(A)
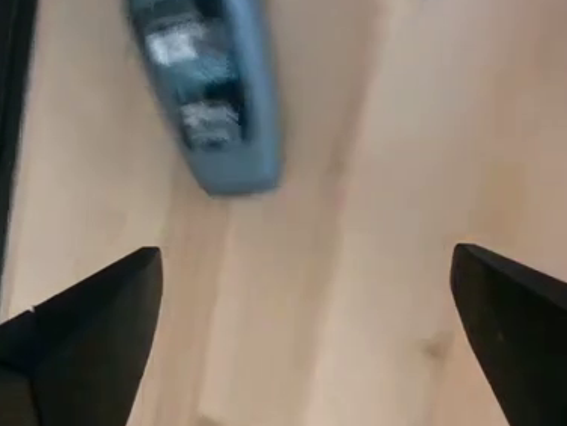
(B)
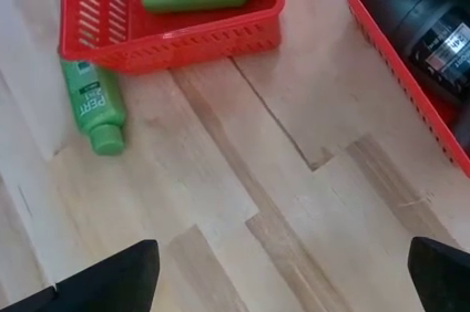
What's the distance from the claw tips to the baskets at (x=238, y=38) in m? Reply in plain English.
The distance separating the baskets at (x=238, y=38) from the fingertips is 0.171 m.

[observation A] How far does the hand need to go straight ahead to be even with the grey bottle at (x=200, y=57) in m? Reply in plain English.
Only counting the approach direction, the grey bottle at (x=200, y=57) is forward of the fingertip plane by 0.069 m.

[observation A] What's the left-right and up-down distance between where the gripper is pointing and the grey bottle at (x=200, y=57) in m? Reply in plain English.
The alignment correction needed for the grey bottle at (x=200, y=57) in the gripper frame is 0.034 m to the left and 0.040 m up.

